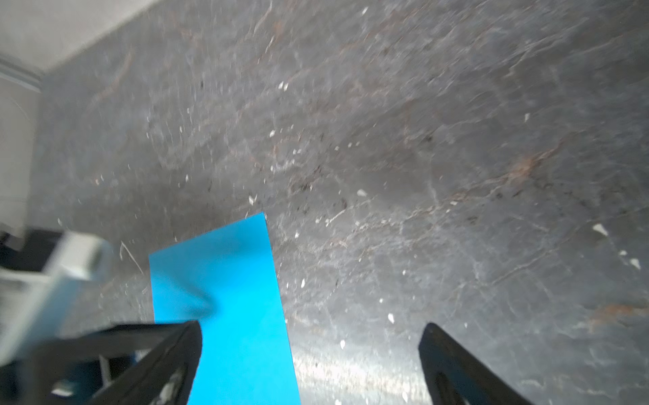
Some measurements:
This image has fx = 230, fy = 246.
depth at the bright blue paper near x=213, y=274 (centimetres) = 27.4
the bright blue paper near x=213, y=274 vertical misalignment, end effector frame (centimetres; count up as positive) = -10.8
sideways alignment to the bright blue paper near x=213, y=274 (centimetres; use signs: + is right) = -11.4
